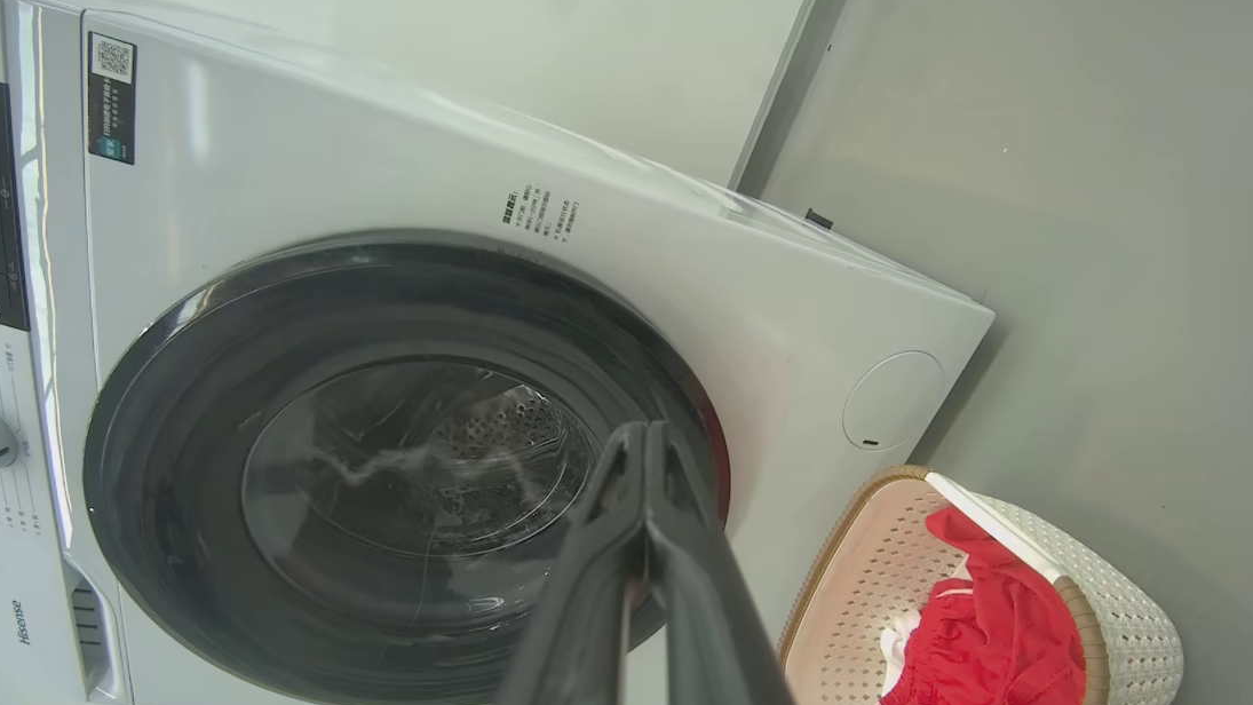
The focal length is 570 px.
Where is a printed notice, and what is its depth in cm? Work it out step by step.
Position in the image: (540, 213)
Edge pixels: (507, 199), (574, 222)
Size in pixels = √((574 − 507)² + (222 − 199)²) = 71 px
Real size ≈ 4.6 cm
Depth = focal length × real size / size in pixels = 570 × 4.6 / 71 = 36.9 cm
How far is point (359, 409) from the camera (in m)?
0.45
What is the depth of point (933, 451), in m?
0.61
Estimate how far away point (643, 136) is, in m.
0.96
